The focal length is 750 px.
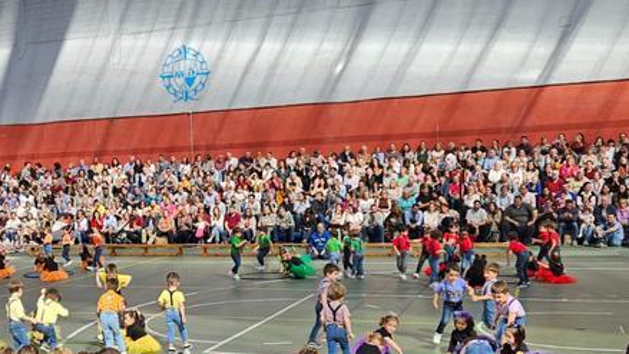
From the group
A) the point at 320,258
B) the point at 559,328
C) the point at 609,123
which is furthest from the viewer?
the point at 609,123

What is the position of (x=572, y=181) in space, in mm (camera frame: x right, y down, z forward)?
(8242, 207, 25851)

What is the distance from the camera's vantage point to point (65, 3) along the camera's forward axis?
35351 millimetres

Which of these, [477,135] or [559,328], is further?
[477,135]

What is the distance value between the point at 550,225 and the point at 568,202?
613cm

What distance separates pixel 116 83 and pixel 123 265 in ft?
41.9

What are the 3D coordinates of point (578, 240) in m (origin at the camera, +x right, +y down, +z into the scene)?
(8.28, 2.07, 25.22)

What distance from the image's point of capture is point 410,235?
25.5 m

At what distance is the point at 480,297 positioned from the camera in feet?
41.8

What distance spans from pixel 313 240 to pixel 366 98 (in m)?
9.39

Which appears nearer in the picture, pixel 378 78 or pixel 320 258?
pixel 320 258

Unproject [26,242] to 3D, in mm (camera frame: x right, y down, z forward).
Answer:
(-11860, 2672, 29715)

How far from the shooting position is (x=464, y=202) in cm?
2595

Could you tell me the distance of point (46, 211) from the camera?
102ft

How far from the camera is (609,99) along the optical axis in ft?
97.9

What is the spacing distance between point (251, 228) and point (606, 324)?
13926 mm

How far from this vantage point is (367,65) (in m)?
31.8

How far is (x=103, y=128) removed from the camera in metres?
34.7

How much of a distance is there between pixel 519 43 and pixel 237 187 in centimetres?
1199

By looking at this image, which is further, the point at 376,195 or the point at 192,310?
the point at 376,195

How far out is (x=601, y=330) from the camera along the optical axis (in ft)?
45.7

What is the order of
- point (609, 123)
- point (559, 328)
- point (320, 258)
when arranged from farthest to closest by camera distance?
point (609, 123)
point (320, 258)
point (559, 328)

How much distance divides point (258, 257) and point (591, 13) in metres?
16.1
